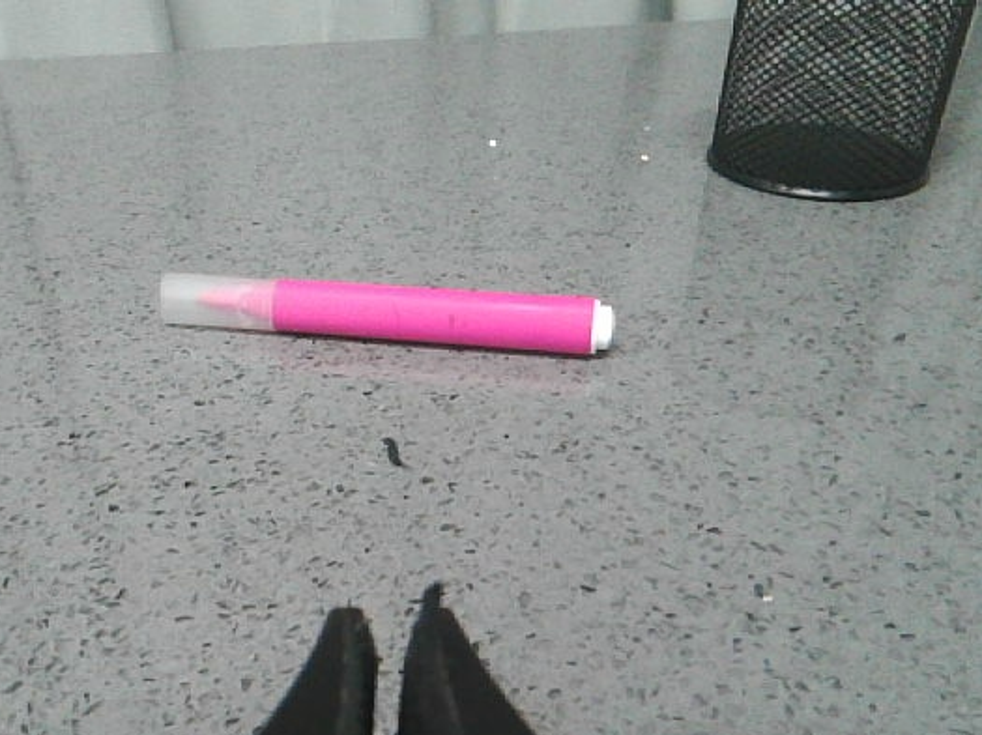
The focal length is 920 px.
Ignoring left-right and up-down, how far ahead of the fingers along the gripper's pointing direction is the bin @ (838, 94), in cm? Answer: 25
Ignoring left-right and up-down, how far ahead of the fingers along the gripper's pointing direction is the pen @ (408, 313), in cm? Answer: 16
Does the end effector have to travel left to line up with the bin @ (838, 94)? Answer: no
